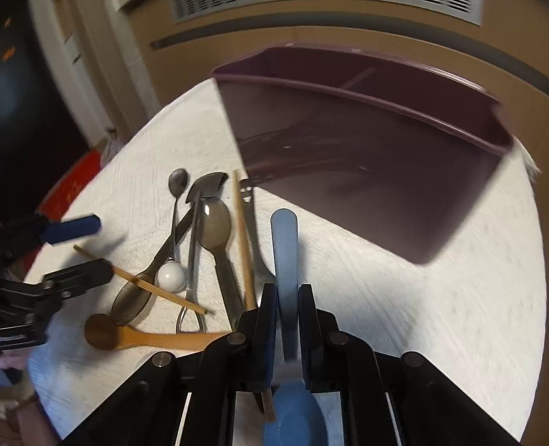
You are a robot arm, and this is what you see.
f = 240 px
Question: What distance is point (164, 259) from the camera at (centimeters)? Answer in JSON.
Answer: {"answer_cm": 18.3}

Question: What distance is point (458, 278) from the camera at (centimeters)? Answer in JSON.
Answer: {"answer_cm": 13.4}

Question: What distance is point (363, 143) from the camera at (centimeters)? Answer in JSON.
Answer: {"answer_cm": 11.2}

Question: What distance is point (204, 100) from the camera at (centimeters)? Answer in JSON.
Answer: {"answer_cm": 35.7}

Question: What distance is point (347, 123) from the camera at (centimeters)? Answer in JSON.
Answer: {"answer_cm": 10.9}

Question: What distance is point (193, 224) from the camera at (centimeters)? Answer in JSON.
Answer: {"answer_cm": 19.4}

